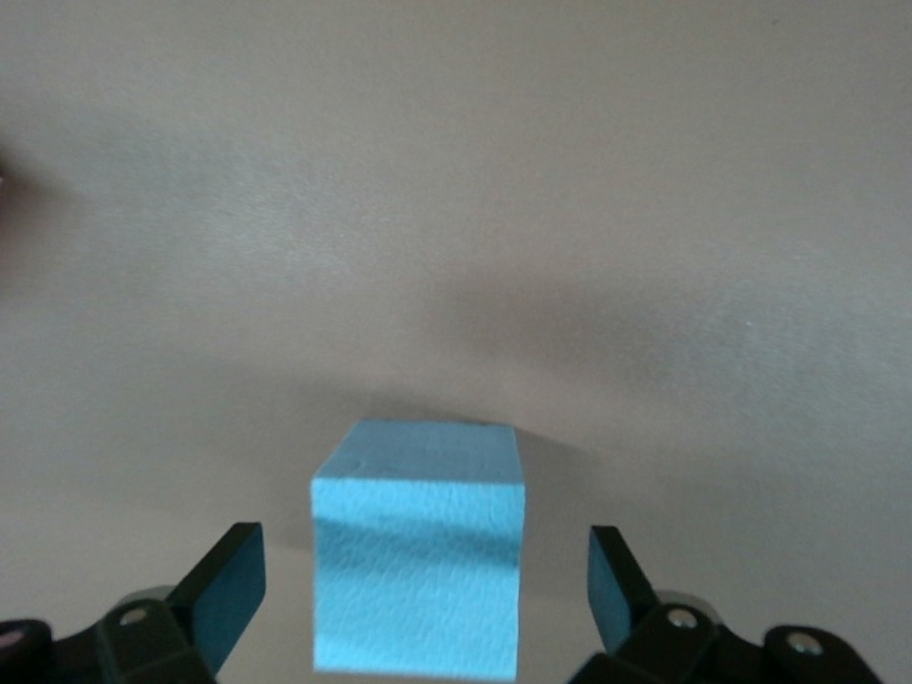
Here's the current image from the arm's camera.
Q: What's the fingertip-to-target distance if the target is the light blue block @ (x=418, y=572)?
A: 1.0 cm.
